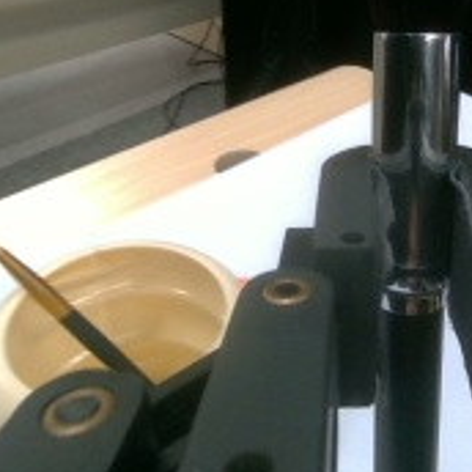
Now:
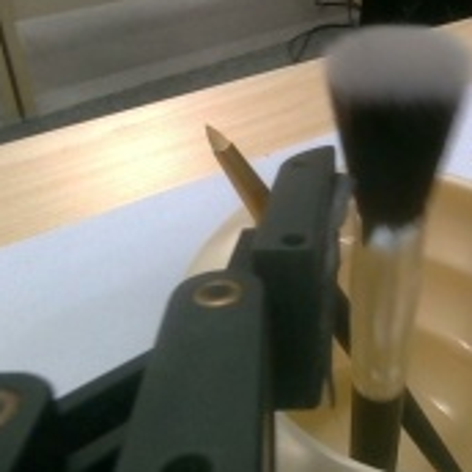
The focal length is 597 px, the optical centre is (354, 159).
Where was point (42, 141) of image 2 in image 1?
out of view
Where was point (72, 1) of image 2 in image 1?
out of view
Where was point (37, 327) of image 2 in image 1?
out of view
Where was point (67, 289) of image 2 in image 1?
out of view
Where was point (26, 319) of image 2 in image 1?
out of view
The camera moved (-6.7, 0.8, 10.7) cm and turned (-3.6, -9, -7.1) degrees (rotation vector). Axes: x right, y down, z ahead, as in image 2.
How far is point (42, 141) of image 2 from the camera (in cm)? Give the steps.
In image 1: out of view, so can't triangulate
Depth ≈ 33.0 cm
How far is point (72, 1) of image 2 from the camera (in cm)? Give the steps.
In image 1: out of view, so can't triangulate
Depth ≈ 130.0 cm
